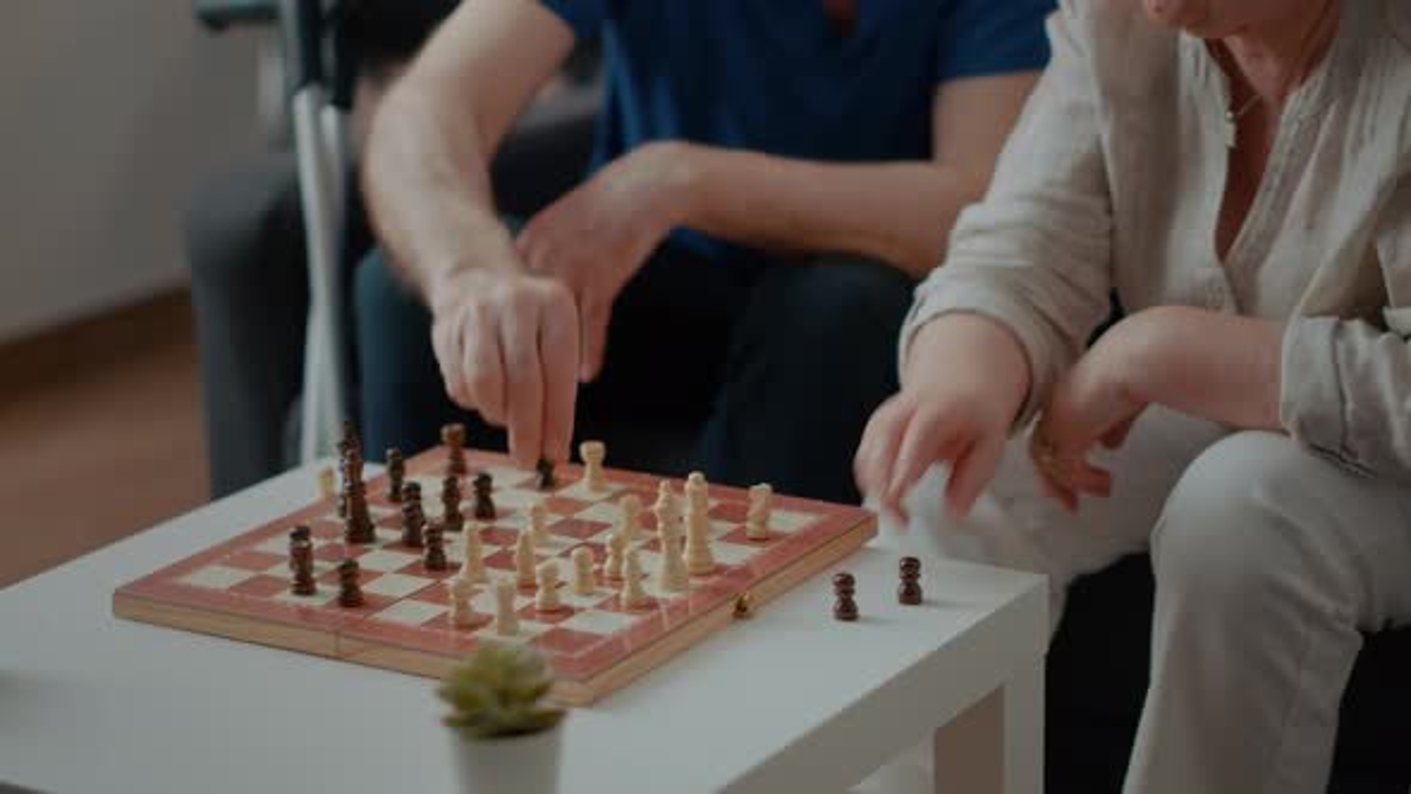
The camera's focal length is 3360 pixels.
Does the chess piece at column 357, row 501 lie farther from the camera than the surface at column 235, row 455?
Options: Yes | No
No
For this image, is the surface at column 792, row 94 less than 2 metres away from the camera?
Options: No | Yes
No
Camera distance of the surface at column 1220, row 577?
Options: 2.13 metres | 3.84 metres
2.13 metres
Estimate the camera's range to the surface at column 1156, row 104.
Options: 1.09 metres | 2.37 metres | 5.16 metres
2.37 metres
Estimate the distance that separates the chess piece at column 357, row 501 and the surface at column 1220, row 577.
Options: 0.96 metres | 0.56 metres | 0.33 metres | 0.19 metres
0.56 metres
